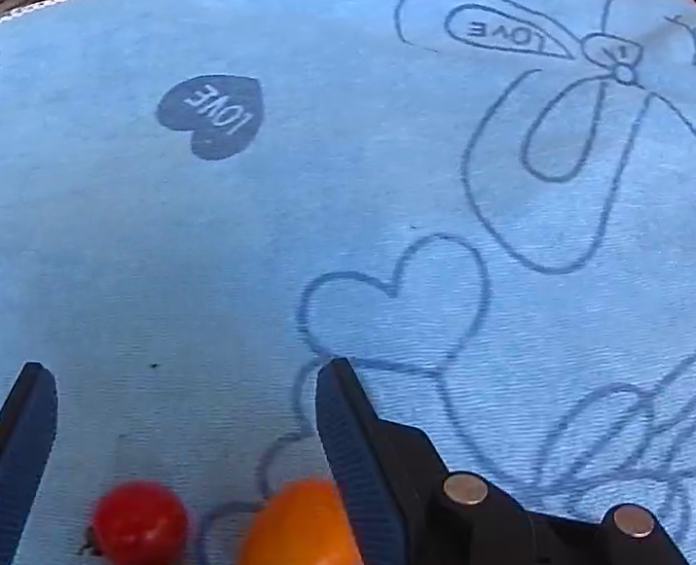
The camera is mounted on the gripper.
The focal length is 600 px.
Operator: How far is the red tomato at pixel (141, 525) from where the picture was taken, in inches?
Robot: 6.1
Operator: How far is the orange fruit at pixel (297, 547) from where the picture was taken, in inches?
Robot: 5.7
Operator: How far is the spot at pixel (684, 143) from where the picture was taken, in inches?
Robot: 10.9
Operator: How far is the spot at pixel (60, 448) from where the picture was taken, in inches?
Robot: 7.5
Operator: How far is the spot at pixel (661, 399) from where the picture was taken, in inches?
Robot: 7.9
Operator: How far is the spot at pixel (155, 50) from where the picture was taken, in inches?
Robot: 14.2
